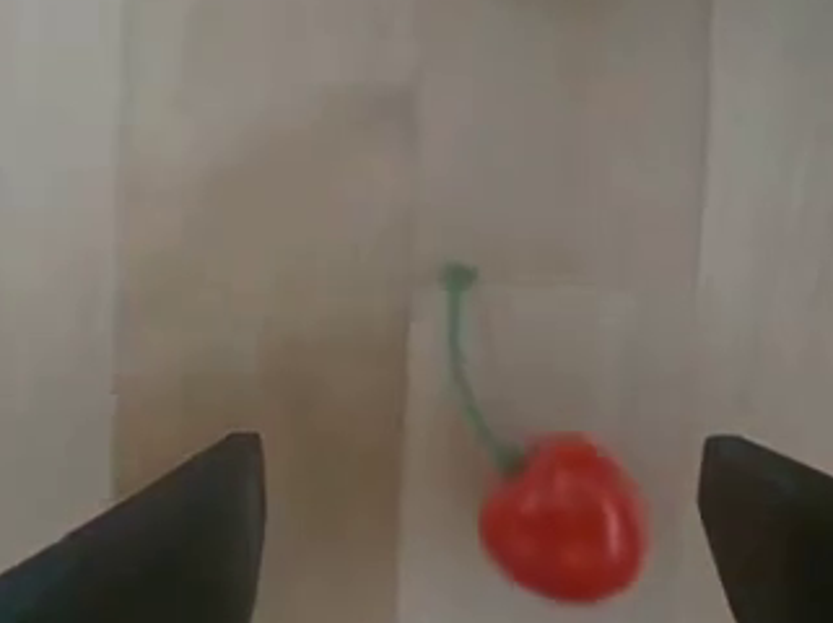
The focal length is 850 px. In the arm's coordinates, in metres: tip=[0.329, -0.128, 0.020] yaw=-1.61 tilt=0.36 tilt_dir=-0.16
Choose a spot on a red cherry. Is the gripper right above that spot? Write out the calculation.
Red cherry: pixel (564, 528)
Where the gripper would land: (442, 449)
Error right in the picture ≈ 0.016 m
Error up in the picture ≈ -0.010 m
Picture right, in the arm's axes = (cos(yaw), sin(yaw)) = (cos(-1.61), sin(-1.61)) = (-0.039, -0.999)
Picture up, in the arm's axes = (-sin(yaw), cos(yaw)) = (0.999, -0.039)
Move = error right · picture right + error up · picture up = 0.016 · (-0.039, -0.999) + (-0.010) · (0.999, -0.039) = (-0.011, -0.016) m
New position = tip + move = (0.329, -0.128) + (-0.011, -0.016) = (0.318, -0.144) m
Length of the move = √((-0.011)² + (-0.016)²) = 0.019 m
Lined up (within 0.02 m)? 0.019 < 0.02, so yes
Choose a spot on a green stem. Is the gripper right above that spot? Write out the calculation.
Green stem: pixel (460, 276)
Where the gripper would land: (442, 449)
Error right in the picture ≈ 0.003 m
Error up in the picture ≈ 0.028 m
Picture right, in the arm's axes = (cos(yaw), sin(yaw)) = (cos(-1.61), sin(-1.61)) = (-0.039, -0.999)
Picture up, in the arm's axes = (-sin(yaw), cos(yaw)) = (0.999, -0.039)
Move = error right · picture right + error up · picture up = 0.003 · (-0.039, -0.999) + 0.028 · (0.999, -0.039) = (0.028, -0.004) m
New position = tip + move = (0.329, -0.128) + (0.028, -0.004) = (0.357, -0.132) m
Length of the move = √(0.028² + (-0.004)²) = 0.028 m
Lined up (within 0.02 m)? 0.028 ≥ 0.02, so no
